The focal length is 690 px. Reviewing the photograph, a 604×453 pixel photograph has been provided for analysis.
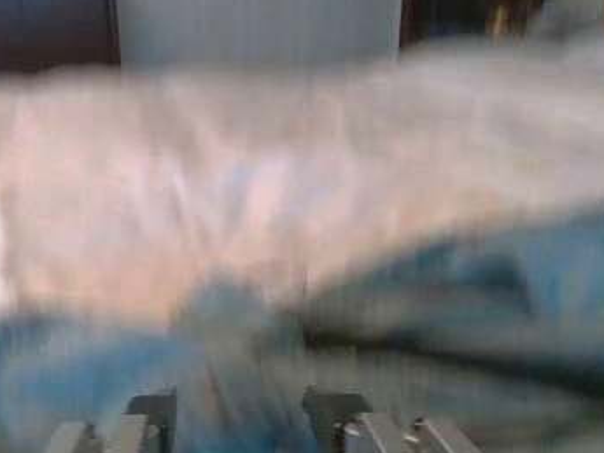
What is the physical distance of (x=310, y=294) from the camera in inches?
22.09

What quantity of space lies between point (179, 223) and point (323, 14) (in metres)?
3.196

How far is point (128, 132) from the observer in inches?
40.33

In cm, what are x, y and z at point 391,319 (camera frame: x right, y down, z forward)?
(6.5, 6.9, 52.3)

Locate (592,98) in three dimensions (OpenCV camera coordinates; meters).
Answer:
(0.423, -0.187, 1.086)

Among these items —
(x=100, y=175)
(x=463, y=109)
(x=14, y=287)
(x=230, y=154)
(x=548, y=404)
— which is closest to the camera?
(x=548, y=404)

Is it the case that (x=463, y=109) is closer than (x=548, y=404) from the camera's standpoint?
No

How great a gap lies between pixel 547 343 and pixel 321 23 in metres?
3.424

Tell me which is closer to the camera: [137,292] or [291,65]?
[137,292]

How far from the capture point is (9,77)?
9.301ft

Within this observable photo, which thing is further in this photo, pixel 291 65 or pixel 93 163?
pixel 291 65

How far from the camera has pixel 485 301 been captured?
1.802ft

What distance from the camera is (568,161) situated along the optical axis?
0.894m

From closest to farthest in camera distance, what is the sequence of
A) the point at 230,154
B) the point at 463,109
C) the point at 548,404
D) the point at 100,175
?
the point at 548,404
the point at 100,175
the point at 230,154
the point at 463,109

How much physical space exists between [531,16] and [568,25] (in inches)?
6.02

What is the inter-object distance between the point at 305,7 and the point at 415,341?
11.160 feet

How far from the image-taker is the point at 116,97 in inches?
52.54

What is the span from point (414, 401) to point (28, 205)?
1.498 ft

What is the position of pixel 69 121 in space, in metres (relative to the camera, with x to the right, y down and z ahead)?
(-0.393, -0.178, 1.132)

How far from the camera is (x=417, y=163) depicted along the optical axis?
0.872m

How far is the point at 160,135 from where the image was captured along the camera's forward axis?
3.344 feet

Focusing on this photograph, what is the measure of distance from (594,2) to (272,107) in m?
1.676

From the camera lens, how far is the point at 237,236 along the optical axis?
717mm
